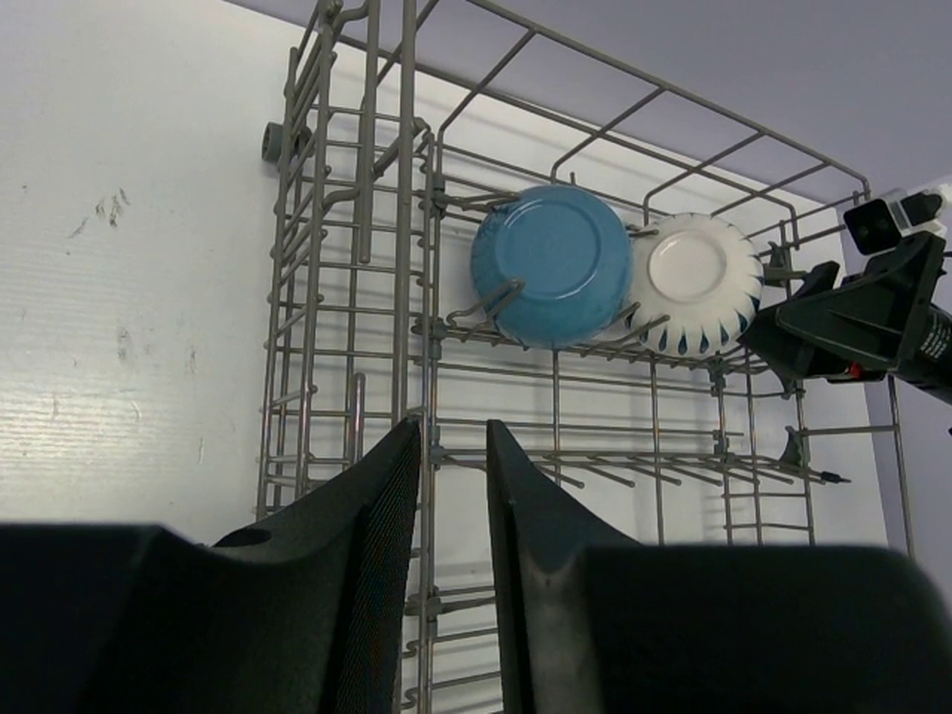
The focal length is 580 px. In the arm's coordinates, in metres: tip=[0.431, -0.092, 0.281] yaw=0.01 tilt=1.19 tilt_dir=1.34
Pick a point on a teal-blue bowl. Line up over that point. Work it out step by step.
Teal-blue bowl: pixel (551, 265)
Where the gripper would land: (256, 472)
Offset right in the picture ≈ 0.147 m
Offset up in the picture ≈ 0.132 m
Picture right, in the arm's axes = (cos(yaw), sin(yaw)) = (cos(0.01), sin(0.01)) = (1.000, 0.010)
Picture up, in the arm's axes = (-sin(yaw), cos(yaw)) = (-0.010, 1.000)
Move = offset right × picture right + offset up × picture up = 0.147 × (1.000, 0.010) + 0.132 × (-0.010, 1.000) = (0.146, 0.133) m
Goal = tip + move = (0.431, -0.092) + (0.146, 0.133) = (0.577, 0.041) m
Distance to move = √(0.146² + 0.133²) = 0.197 m
Lined up already (within 0.02 m)? 0.197 ≥ 0.02, so no
